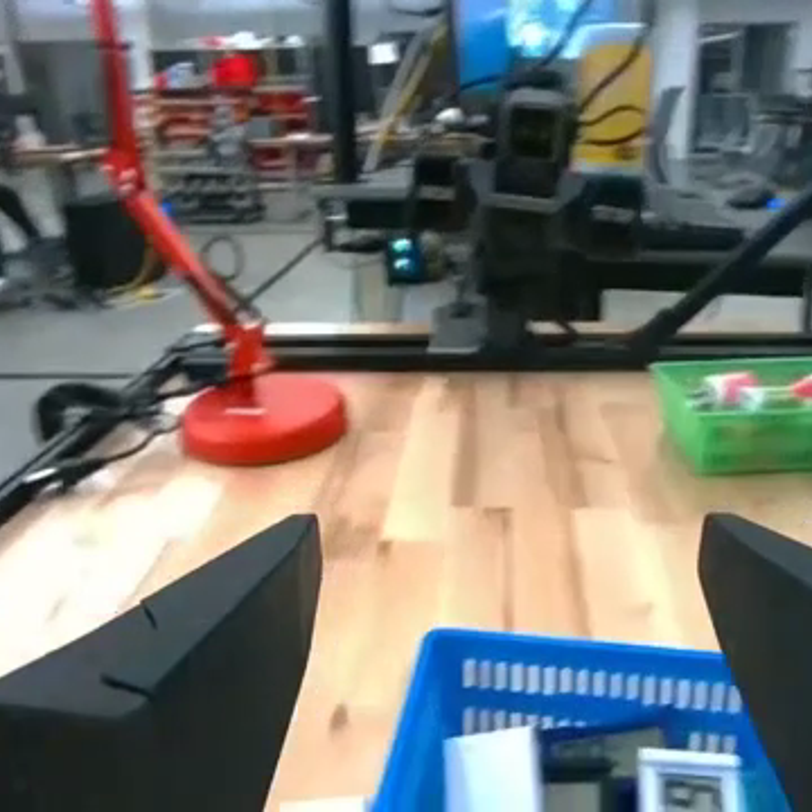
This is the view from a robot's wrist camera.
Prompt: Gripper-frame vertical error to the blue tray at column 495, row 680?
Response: Down by 16.1 cm.

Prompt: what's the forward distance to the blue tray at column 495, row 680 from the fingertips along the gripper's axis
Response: 16.1 cm.

